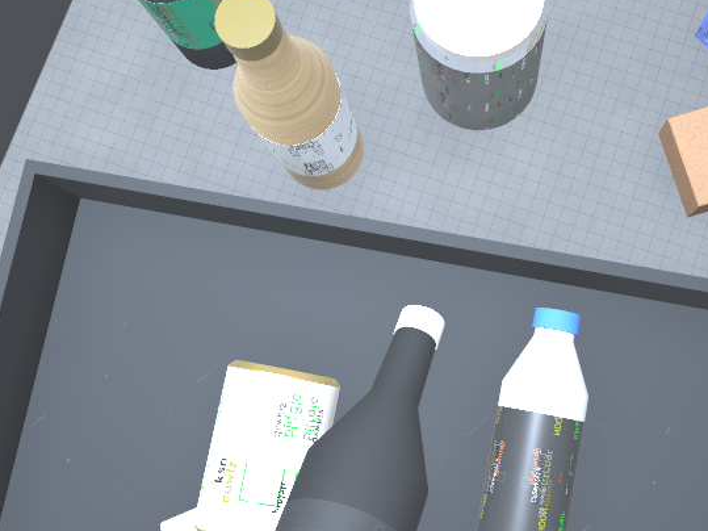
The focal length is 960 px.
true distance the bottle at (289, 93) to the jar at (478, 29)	11.6 cm
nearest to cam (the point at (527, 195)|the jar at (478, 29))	the jar at (478, 29)
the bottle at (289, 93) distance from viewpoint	52.5 cm
